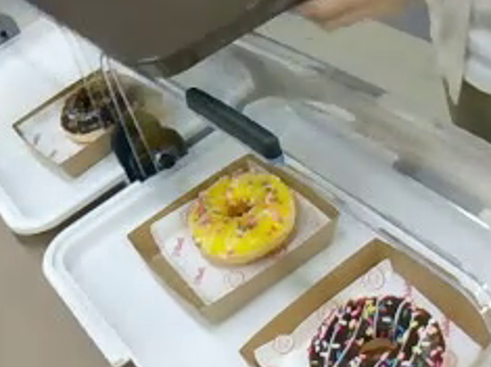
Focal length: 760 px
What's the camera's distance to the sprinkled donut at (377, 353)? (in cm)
Approx. 48.8 cm
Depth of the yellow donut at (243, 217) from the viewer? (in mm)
Approx. 634 mm
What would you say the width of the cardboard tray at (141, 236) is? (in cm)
Approx. 14.9 cm
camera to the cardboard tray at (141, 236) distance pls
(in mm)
Approx. 672 mm
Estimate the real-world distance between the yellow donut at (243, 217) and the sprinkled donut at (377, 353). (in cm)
Approx. 19.0 cm
